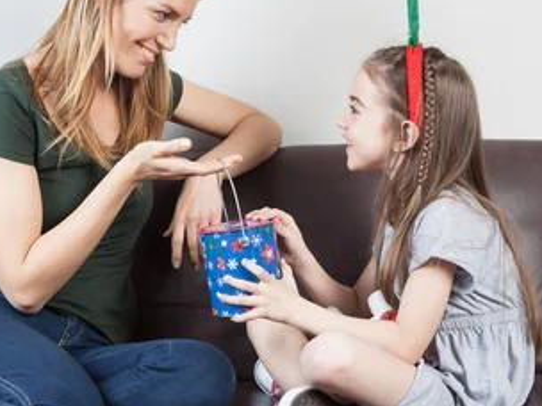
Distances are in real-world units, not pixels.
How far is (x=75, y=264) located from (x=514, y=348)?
2.47 feet

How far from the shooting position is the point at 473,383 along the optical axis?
69.9 inches

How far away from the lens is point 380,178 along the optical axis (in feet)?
7.00

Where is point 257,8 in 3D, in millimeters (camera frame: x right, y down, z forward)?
(-30, -437, 2385)

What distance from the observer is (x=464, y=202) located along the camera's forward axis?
1818mm

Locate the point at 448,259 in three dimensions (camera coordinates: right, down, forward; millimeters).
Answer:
(287, 91, 1723)

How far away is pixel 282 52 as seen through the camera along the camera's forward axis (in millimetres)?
2392

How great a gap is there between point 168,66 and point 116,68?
28 centimetres

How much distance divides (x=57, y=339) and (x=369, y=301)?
1.79ft

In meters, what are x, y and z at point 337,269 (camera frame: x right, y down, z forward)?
(0.13, 0.13, 2.14)

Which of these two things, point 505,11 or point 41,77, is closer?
point 41,77

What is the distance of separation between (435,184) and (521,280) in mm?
228

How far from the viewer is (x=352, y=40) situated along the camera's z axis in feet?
7.82

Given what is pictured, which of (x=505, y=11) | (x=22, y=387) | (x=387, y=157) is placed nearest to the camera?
(x=22, y=387)

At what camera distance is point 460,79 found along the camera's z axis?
189cm

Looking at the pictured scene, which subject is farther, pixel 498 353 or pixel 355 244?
pixel 355 244

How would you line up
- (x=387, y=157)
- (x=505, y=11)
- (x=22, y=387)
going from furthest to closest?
1. (x=505, y=11)
2. (x=387, y=157)
3. (x=22, y=387)

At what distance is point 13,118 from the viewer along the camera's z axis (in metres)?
1.76

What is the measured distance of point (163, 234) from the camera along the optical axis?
216cm

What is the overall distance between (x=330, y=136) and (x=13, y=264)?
36.5 inches

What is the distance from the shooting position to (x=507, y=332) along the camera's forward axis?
1.82 meters

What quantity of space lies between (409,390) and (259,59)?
98cm

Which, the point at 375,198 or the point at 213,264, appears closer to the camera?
the point at 213,264
